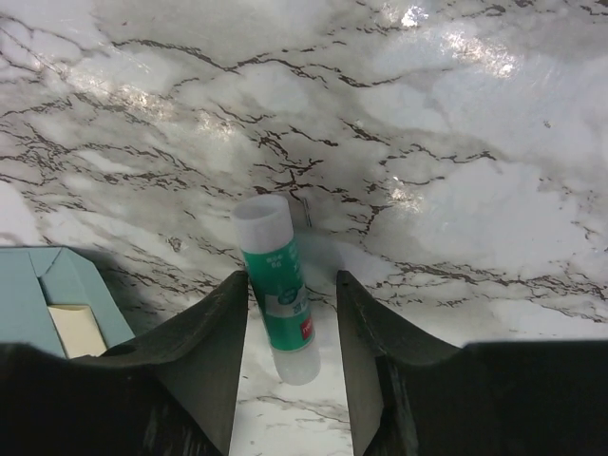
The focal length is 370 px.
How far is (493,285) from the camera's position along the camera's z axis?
14.9 centimetres

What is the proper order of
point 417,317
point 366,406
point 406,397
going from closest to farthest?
point 406,397 < point 366,406 < point 417,317

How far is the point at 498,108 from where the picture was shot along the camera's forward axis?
0.113 metres

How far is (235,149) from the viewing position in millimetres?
125

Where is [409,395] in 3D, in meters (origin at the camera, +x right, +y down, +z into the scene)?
(0.014, 0.022, 0.049)

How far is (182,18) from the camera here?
105mm

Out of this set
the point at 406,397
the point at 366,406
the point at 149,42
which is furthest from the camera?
the point at 149,42

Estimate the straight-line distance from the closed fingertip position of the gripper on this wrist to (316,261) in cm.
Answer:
1.2

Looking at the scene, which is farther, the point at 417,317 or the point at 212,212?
the point at 417,317

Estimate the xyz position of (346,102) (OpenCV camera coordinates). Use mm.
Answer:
(12, -39, 115)

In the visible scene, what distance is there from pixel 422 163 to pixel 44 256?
0.504ft

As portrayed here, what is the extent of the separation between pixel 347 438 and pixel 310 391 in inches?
1.85

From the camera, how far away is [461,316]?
0.520 feet

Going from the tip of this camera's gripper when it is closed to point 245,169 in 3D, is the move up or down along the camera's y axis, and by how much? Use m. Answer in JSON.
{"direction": "up", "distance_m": 0.040}

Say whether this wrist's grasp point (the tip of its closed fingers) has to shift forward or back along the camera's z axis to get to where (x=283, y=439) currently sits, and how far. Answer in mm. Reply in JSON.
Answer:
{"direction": "forward", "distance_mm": 67}

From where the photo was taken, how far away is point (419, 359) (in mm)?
64

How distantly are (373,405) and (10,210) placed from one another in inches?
6.00

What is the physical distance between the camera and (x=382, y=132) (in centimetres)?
11.9

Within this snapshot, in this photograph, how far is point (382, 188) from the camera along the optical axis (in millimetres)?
129

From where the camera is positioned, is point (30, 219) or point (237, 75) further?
point (30, 219)

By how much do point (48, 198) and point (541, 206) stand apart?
0.179 metres

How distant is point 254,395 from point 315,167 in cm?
13.2

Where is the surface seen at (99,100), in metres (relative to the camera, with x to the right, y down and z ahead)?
(-0.066, -0.042, 0.118)

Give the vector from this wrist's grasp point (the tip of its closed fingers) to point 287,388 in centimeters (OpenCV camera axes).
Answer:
(-0.4, 6.1, 4.2)

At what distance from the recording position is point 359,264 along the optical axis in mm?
147

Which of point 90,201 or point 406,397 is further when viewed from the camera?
point 90,201

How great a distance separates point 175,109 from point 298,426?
17.8 centimetres
